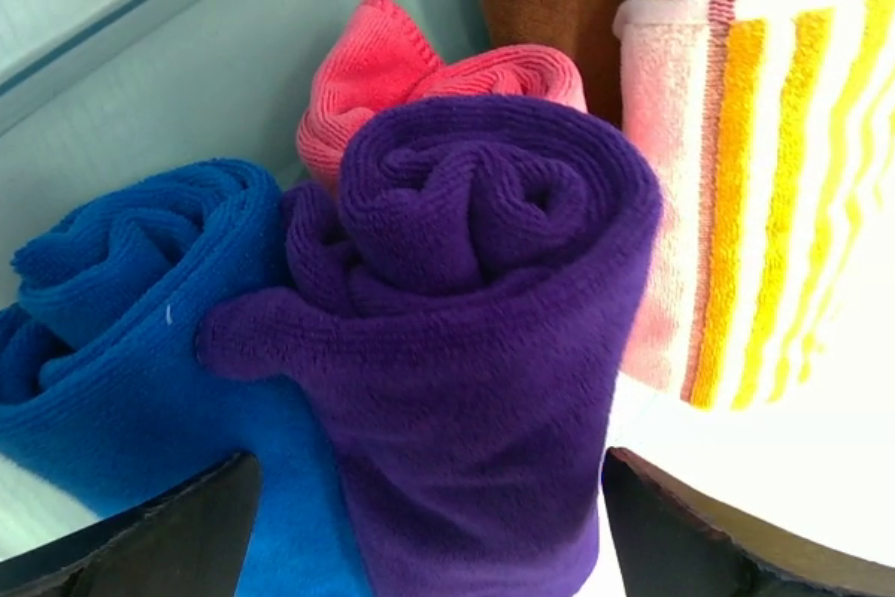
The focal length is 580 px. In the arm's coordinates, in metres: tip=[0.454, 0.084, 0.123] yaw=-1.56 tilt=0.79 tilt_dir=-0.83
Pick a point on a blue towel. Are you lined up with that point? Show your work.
Blue towel: at (99, 399)
Going straight down, the gripper lands at: (432, 459)
Error right in the image ≈ -0.067 m
Error up in the image ≈ 0.024 m
Image right, in the arm's axes = (cos(yaw), sin(yaw)) = (cos(-1.56), sin(-1.56)) = (0.011, -1.000)
Image up, in the arm's axes = (-sin(yaw), cos(yaw)) = (1.000, 0.011)
Move = error right * image right + error up * image up = -0.067 * (0.011, -1.000) + 0.024 * (1.000, 0.011) = (0.023, 0.067) m
Goal = tip + move = (0.454, 0.084) + (0.023, 0.067) = (0.477, 0.151) m
Distance to move = sqrt(0.023^2 + 0.067^2) = 0.071 m
Lined up (within 0.02 m)? 0.071 >= 0.02, so no
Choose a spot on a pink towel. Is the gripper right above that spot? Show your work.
Pink towel: at (384, 66)
Going straight down, the gripper lands at: (432, 459)
Error right in the image ≈ 0.031 m (measured in the arm's xy plane; from this camera angle, the point appears left of the landing spot)
Error up in the image ≈ 0.099 m
Image right, in the arm's axes = (cos(yaw), sin(yaw)) = (cos(-1.56), sin(-1.56)) = (0.011, -1.000)
Image up, in the arm's axes = (-sin(yaw), cos(yaw)) = (1.000, 0.011)
Move = error right * image right + error up * image up = 0.031 * (0.011, -1.000) + 0.099 * (1.000, 0.011) = (0.099, -0.030) m
Goal = tip + move = (0.454, 0.084) + (0.099, -0.030) = (0.553, 0.054) m
Distance to move = sqrt(0.099^2 + (-0.030)^2) = 0.103 m
Lined up (within 0.02 m)? 0.103 >= 0.02, so no
